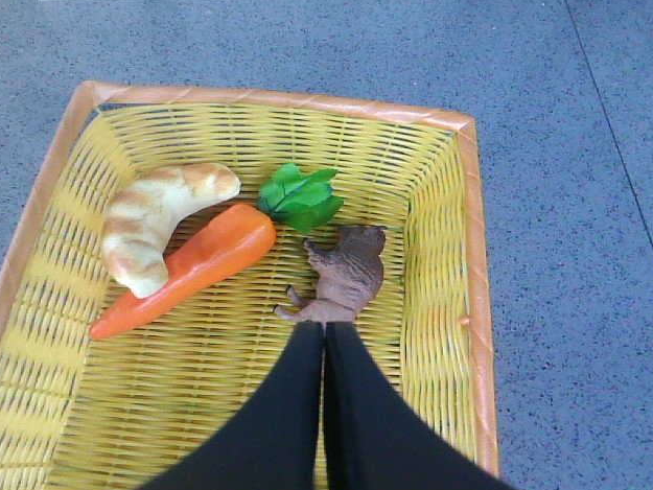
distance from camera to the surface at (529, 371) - 37.0 centimeters.
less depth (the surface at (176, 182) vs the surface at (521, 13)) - The surface at (176, 182).
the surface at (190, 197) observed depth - 36.2 centimeters.
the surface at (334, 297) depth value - 35.3 centimeters.
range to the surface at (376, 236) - 36.8 centimeters.
